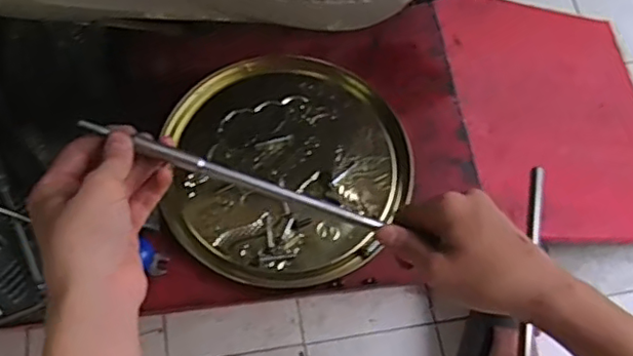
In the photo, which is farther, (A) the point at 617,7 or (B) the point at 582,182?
(A) the point at 617,7

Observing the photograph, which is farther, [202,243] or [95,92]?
[95,92]

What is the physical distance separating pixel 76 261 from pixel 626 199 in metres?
0.896

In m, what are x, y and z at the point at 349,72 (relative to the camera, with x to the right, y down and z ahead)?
(0.036, -0.118, 0.698)

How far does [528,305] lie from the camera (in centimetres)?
37.6

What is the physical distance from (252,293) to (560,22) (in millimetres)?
789

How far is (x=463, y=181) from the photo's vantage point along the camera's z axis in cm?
66.3

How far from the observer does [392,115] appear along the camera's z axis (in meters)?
0.679

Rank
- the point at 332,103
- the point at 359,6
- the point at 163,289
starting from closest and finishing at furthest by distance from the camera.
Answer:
1. the point at 359,6
2. the point at 163,289
3. the point at 332,103

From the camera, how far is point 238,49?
2.332 feet

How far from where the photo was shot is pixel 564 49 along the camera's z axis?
3.485 feet

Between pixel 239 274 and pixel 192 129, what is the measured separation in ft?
0.555

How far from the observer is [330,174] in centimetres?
64.7

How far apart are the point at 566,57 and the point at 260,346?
691 mm

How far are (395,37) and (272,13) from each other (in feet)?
1.061

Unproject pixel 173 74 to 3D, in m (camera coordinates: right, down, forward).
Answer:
(-0.166, -0.121, 0.719)

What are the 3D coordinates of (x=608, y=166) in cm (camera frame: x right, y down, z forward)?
(46.2, -1.7, 99.3)

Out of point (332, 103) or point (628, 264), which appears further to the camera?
point (628, 264)

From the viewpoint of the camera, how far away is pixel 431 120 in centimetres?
68.2

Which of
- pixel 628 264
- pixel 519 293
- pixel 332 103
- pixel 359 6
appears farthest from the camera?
pixel 628 264

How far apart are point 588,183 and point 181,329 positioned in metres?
0.658

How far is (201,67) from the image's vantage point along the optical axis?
0.714m

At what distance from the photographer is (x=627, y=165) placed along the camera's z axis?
1.008 metres
